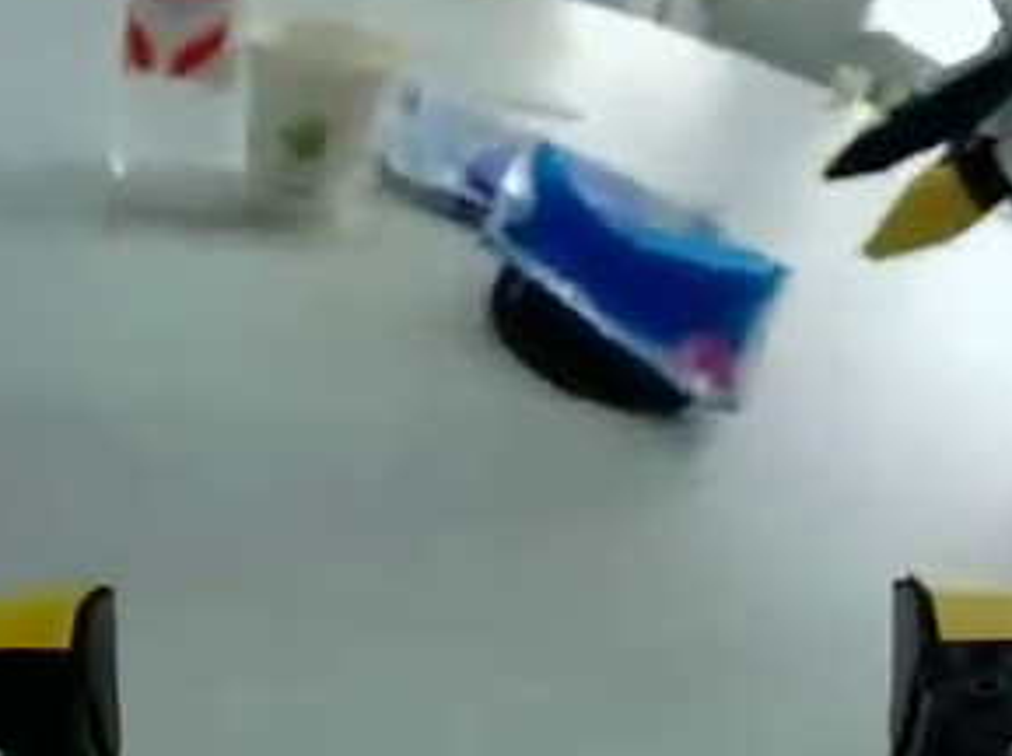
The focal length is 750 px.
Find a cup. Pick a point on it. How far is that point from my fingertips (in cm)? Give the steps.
Where the fingertips would meet: at (466, 564), depth ≈ 12.4 cm
Cup: at (320, 78), depth ≈ 30.5 cm
Forward = object depth − fingertip depth = 30.5 − 12.4 = 18.1 cm
Right of the fingertips ≈ -6.6 cm
Down from the fingertips ≈ -13.5 cm
Straight-line distance = √(forward² + right² + down²) = √(18.1² + (-6.6)² + (-13.5)²) = 23.5 cm
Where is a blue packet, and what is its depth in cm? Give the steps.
Position in the image: (639, 264)
Opposite edges: (505, 179), (753, 344)
Size in the image = √((753 − 505)² + (344 − 179)²) = 298 px
Real size ≈ 13.3 cm
Depth = focal length × real size ÷ size in the image = 750 × 13.3 ÷ 298 = 33.5 cm
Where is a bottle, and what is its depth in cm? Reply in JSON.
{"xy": [180, 113], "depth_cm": 29.7}
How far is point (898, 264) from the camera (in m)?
0.587
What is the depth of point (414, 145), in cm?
41.5
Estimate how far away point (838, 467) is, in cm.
31.0
